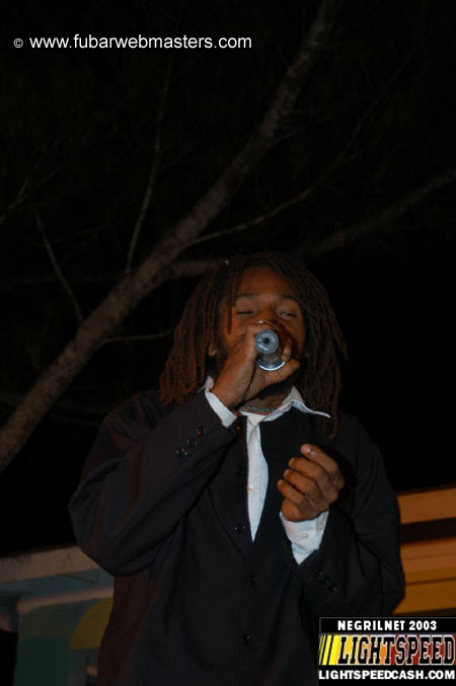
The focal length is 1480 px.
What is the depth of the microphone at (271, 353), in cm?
208.5
